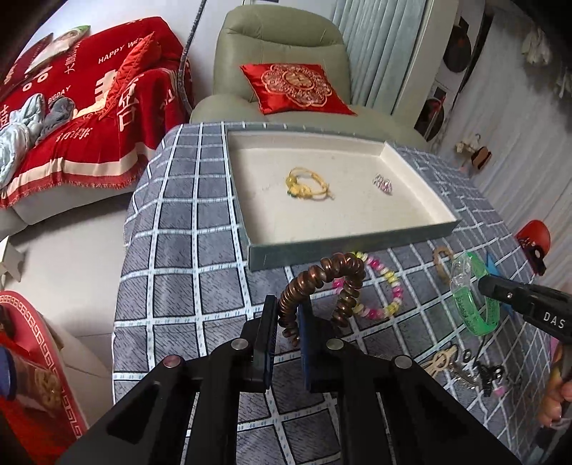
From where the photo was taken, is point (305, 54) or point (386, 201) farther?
point (305, 54)

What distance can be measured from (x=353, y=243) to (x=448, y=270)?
0.151 m

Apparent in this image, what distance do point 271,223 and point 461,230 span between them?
1.039ft

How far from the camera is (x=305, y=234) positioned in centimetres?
21.2

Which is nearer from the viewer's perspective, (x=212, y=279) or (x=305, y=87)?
(x=212, y=279)

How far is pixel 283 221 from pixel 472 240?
32.7 cm

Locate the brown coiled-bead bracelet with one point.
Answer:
(319,283)

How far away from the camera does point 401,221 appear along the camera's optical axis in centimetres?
25.7

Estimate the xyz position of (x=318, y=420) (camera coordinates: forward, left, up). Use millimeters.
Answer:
(114, -20, -119)

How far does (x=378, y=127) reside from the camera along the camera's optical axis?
0.775 meters

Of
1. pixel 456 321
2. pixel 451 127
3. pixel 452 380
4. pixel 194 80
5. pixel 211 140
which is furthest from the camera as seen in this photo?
pixel 451 127

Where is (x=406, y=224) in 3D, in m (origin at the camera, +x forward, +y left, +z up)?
(0.256, -0.152, 0.027)

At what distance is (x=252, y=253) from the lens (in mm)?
159

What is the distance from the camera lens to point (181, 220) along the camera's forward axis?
19.8cm

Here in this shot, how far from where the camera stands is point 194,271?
0.173 m

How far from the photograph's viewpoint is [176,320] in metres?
0.141

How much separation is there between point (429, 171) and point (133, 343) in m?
0.568

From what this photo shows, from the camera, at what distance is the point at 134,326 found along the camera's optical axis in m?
0.126
